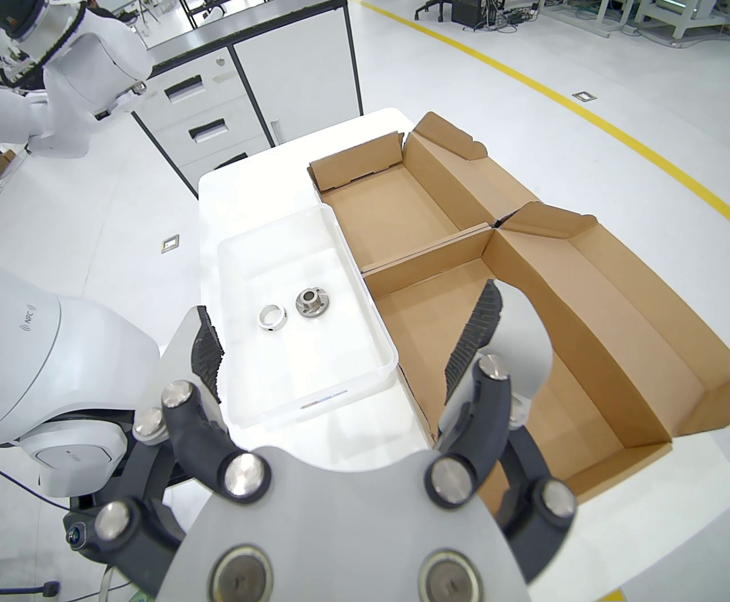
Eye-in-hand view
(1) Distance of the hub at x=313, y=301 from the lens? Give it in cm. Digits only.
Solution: 43.8
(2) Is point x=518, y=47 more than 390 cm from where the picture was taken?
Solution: no
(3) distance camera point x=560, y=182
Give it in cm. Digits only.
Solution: 140.7
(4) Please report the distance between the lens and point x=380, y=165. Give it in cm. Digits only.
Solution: 61.4
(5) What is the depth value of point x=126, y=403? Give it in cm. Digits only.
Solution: 42.2
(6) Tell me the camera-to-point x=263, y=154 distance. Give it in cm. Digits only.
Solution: 76.5
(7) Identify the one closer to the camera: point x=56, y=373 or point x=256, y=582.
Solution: point x=256, y=582
